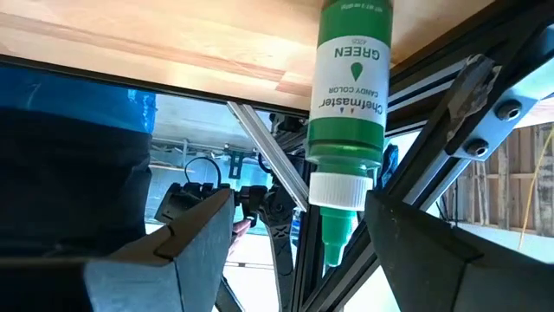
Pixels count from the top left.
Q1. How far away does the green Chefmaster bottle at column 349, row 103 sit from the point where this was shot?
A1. 11.8cm

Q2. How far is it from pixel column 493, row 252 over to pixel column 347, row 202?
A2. 5.7cm

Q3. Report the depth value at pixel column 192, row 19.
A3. 16.6cm

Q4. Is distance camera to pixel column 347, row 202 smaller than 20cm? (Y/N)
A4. Y

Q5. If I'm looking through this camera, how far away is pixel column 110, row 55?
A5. 23.4cm

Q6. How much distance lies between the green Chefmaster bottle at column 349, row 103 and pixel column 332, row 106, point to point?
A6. 0.7cm

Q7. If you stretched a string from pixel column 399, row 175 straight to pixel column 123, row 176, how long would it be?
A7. 56.3cm

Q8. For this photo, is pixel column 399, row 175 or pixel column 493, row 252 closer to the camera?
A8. pixel column 493, row 252

